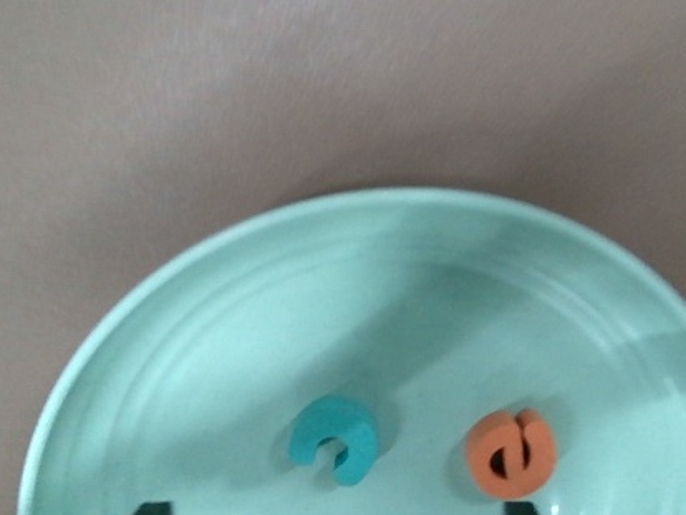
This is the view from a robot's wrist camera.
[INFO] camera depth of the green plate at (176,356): 17.3 centimeters
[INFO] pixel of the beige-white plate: Not in this picture
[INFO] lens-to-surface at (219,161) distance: 17.2 centimeters
